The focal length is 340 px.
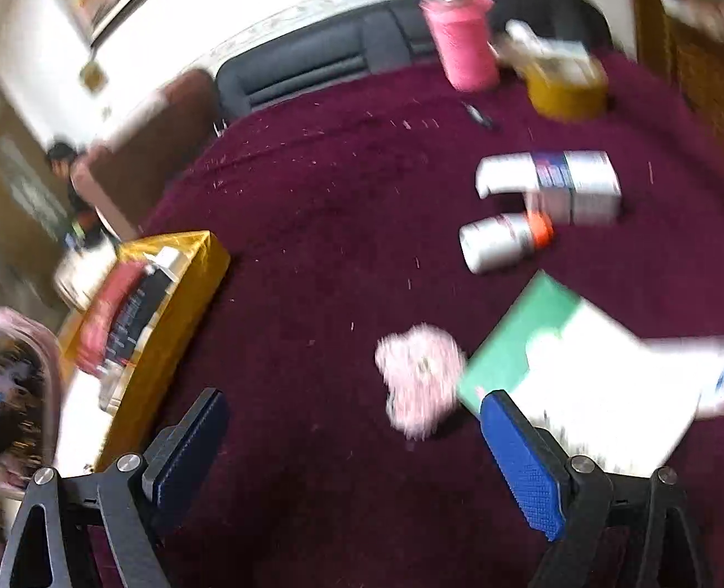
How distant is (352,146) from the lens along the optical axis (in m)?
0.416

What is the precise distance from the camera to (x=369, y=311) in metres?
0.249

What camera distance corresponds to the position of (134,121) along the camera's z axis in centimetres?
113.6

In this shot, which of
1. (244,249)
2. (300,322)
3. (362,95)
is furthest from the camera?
(362,95)

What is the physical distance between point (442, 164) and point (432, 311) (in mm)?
177

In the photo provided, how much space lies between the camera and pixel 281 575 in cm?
15.0

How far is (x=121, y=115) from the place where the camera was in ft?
5.892

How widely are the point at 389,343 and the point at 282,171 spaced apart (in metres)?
0.340

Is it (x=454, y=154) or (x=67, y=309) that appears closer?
(x=454, y=154)

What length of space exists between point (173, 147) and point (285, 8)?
0.909 meters

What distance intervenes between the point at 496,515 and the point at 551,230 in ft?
0.639

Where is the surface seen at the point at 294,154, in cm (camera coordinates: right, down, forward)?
(-9.8, -20.4, 46.2)

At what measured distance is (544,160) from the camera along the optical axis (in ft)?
0.763

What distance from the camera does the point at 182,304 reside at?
0.292m

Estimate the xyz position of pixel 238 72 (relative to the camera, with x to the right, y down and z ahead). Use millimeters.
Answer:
(-603, -1099, 1343)

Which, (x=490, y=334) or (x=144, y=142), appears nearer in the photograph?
(x=490, y=334)

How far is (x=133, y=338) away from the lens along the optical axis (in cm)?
31.6

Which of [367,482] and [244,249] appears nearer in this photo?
[367,482]

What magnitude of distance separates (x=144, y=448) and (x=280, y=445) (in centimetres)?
15.2

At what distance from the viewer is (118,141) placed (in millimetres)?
1075

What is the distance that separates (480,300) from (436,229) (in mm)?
82

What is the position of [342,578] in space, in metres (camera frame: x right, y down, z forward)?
(-0.010, 0.160, 0.141)

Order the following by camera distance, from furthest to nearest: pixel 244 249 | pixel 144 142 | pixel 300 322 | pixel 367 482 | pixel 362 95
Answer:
pixel 144 142, pixel 362 95, pixel 244 249, pixel 300 322, pixel 367 482
